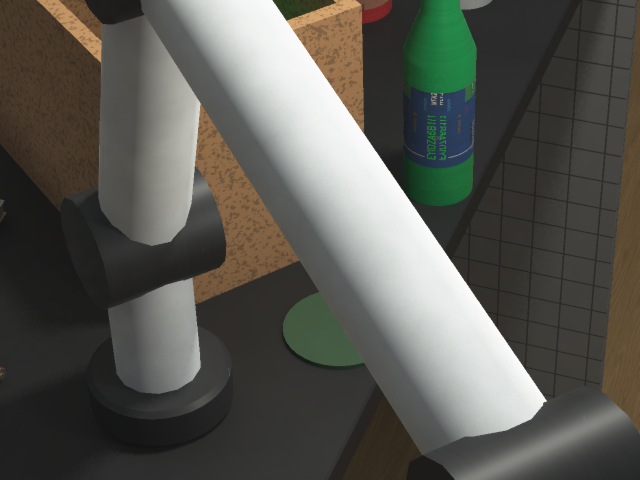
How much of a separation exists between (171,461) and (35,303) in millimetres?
217

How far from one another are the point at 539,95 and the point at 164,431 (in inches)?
41.80

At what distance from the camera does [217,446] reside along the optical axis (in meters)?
1.296

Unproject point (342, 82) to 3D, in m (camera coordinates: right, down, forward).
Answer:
(0.017, -0.122, 1.381)

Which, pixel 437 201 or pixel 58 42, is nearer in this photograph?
pixel 58 42

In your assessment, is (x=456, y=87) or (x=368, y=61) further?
(x=368, y=61)

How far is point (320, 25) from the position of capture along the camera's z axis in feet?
4.389

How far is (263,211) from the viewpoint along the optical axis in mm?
1408

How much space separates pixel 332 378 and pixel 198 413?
11.8 cm

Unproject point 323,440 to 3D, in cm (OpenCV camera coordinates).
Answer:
(0.3, 14.6, 129.7)

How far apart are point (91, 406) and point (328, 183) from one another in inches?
19.40

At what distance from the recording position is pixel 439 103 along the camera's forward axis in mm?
1446

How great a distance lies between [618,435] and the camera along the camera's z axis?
80.0 cm

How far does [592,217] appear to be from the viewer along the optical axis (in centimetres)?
230.5

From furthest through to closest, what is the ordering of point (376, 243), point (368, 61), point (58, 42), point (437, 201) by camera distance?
point (368, 61), point (437, 201), point (58, 42), point (376, 243)

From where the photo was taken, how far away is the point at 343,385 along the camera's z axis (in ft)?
4.403

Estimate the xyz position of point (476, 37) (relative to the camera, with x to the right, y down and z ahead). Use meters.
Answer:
(0.151, -0.196, 1.719)

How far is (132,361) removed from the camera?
4.186 ft

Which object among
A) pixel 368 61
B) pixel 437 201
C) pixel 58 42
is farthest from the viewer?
pixel 368 61

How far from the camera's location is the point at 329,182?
2.892 feet

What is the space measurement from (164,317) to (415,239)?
0.416 m

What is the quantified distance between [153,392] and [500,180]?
110.8 centimetres
